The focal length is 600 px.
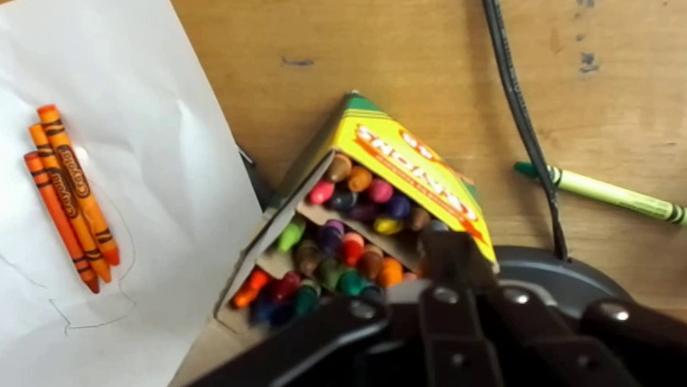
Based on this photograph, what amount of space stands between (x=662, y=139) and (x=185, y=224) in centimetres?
22.9

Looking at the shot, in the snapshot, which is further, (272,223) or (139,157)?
(139,157)

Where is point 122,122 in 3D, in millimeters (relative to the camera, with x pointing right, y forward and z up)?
(-105, 284, 34)

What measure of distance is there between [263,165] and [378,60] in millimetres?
76

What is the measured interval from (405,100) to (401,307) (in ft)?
0.537

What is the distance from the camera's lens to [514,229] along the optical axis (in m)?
0.299

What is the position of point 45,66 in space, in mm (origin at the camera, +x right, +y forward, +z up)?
(-138, 277, 59)

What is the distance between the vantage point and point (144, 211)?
303 millimetres

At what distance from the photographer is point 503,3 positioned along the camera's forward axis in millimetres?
261

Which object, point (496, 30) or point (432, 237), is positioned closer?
point (432, 237)

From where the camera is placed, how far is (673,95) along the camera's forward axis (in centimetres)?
27.0

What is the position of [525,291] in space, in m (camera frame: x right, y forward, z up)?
(0.039, 0.129, -0.021)

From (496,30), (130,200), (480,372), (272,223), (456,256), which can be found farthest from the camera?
(130,200)

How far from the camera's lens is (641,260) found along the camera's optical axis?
0.989 ft

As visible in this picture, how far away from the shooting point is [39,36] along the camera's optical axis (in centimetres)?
26.8

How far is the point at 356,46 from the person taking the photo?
0.895ft

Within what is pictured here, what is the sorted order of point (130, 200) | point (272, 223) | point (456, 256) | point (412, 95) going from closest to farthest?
point (456, 256) → point (272, 223) → point (412, 95) → point (130, 200)

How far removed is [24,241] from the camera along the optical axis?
317mm

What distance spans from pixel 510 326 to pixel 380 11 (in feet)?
0.606

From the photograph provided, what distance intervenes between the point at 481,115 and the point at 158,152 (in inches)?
6.04

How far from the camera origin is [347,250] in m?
0.198

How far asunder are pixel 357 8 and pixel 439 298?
0.176 m
